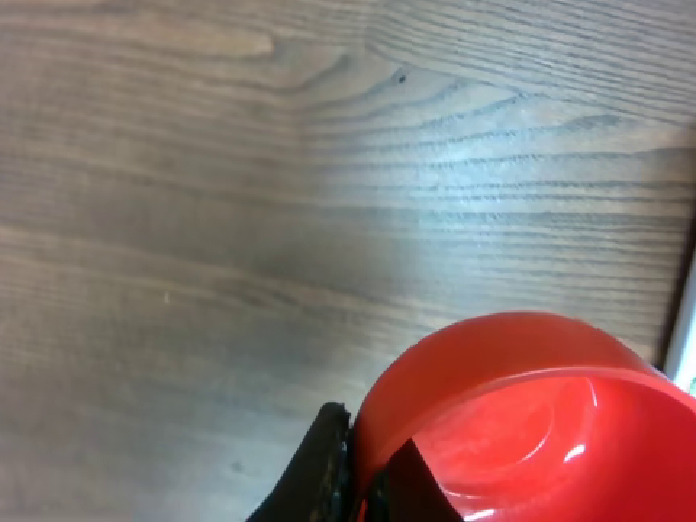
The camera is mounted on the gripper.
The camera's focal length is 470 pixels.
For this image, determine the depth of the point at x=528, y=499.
4.3 inches
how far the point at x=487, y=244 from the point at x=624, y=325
3.7 inches
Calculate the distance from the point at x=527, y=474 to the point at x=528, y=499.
0.3 inches
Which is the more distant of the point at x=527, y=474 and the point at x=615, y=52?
The point at x=615, y=52
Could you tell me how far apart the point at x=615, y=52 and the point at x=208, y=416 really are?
11.8 inches
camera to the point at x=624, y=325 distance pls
10.3 inches
